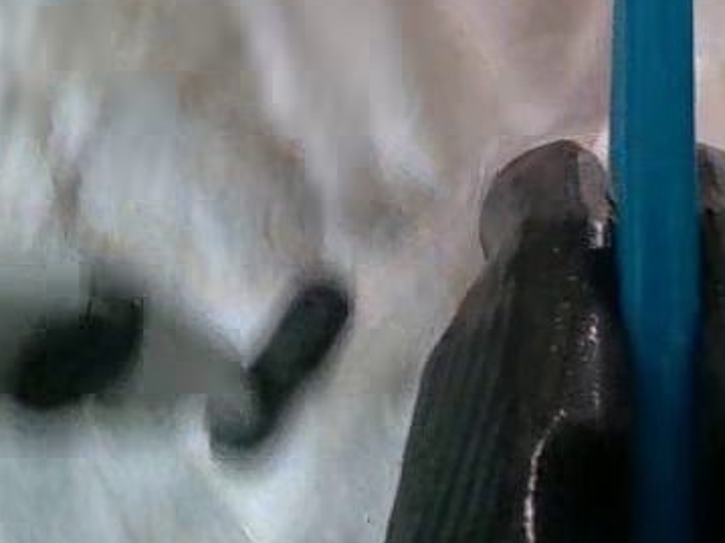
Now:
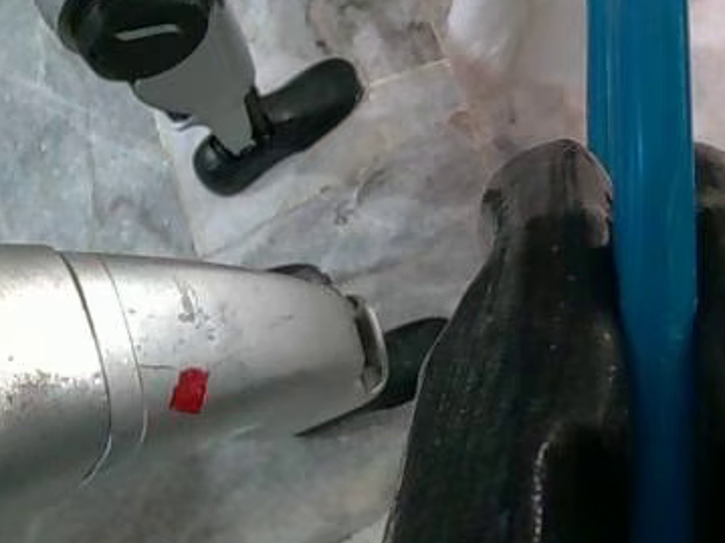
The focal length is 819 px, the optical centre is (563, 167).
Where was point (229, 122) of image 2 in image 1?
[227, 392]
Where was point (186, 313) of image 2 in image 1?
out of view
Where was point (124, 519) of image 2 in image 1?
out of view
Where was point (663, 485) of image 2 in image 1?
on the gripper
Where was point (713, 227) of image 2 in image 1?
on the gripper
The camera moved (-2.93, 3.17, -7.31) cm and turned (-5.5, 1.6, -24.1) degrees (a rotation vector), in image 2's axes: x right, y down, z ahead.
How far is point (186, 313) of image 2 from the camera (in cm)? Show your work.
In image 1: out of view, so can't triangulate
Depth ≈ 29.7 cm
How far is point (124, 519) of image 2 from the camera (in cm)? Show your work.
In image 1: out of view, so can't triangulate
Depth ≈ 73.5 cm
